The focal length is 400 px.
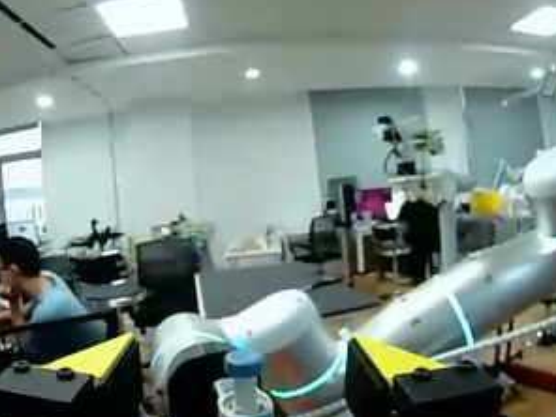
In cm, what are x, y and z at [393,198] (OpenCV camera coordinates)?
(154.0, -12.7, 516.2)

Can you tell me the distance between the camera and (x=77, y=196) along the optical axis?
4.67 meters

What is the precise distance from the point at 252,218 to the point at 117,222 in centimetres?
171.0

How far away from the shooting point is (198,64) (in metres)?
3.68

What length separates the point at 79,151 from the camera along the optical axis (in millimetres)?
4674

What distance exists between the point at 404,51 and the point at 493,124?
2620 millimetres

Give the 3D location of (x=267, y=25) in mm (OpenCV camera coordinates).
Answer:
(-65, -1559, 3154)

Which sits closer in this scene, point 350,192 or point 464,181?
point 464,181

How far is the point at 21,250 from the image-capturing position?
4.535 feet

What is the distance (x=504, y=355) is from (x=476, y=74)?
401.4 centimetres

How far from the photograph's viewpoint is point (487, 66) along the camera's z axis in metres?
4.47

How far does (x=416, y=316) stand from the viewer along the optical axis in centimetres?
42.9

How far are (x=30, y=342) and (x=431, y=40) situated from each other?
4089mm

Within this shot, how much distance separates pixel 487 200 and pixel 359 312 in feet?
10.84

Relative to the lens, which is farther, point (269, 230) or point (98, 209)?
point (98, 209)

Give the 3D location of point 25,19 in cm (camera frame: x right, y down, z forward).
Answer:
(-175.2, -132.7, 215.8)

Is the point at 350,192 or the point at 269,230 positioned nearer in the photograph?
the point at 269,230

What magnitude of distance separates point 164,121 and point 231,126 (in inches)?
34.10

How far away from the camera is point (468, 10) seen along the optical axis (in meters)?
2.93

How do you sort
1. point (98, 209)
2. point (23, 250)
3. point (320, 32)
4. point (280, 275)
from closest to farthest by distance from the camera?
point (23, 250), point (280, 275), point (320, 32), point (98, 209)

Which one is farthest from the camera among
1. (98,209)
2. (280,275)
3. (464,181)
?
(98,209)

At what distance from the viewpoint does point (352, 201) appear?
498.7cm

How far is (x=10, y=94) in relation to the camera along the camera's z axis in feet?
10.87
